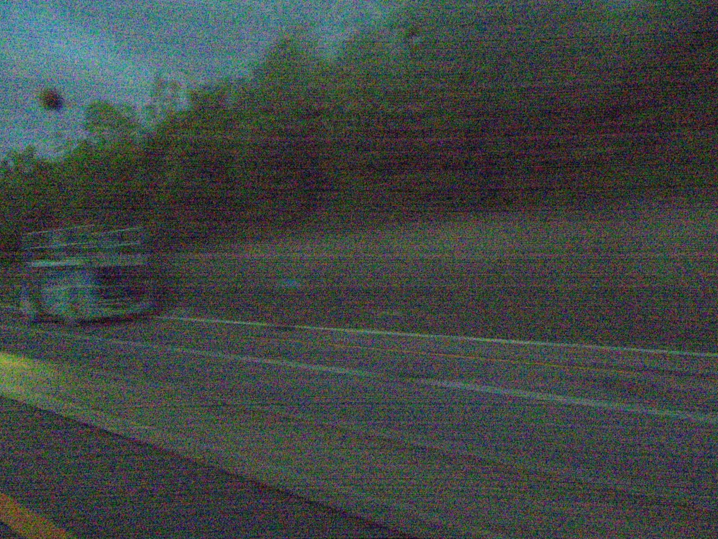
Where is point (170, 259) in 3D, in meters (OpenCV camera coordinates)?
(-7.01, -0.35, 16.95)

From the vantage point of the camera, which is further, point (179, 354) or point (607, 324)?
point (179, 354)

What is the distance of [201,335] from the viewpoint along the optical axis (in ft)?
39.4

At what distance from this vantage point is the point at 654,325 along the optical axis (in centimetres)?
782

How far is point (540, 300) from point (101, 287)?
13.9 m

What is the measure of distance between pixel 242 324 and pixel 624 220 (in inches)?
419

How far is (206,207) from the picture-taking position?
18.0 metres

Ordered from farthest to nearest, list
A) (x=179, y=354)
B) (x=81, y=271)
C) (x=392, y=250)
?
(x=81, y=271) > (x=392, y=250) > (x=179, y=354)

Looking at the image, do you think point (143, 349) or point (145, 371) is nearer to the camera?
point (145, 371)

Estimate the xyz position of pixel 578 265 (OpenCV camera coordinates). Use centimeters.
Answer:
(448, -9, 876)

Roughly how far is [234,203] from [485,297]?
40.8 ft

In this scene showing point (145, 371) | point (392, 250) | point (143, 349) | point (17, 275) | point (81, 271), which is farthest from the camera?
point (17, 275)

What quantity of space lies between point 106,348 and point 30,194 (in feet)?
98.0

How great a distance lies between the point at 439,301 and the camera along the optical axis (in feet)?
34.1

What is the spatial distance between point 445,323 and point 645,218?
4560mm

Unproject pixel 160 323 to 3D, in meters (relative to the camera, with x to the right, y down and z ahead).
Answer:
(-6.43, 1.69, 14.74)

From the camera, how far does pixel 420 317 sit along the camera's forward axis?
416 inches

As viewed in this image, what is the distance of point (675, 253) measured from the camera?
7811 millimetres

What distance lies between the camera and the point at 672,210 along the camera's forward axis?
779cm

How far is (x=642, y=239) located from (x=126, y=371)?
9458 millimetres

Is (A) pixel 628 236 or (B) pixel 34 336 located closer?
(A) pixel 628 236

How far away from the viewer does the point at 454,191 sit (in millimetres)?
13390

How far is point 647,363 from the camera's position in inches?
275
